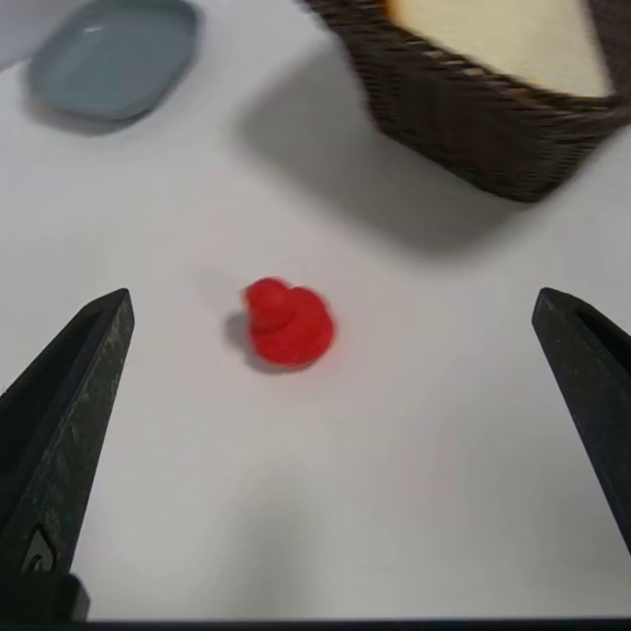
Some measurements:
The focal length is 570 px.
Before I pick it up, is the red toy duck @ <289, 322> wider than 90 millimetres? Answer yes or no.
no

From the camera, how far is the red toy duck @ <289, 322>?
299 millimetres

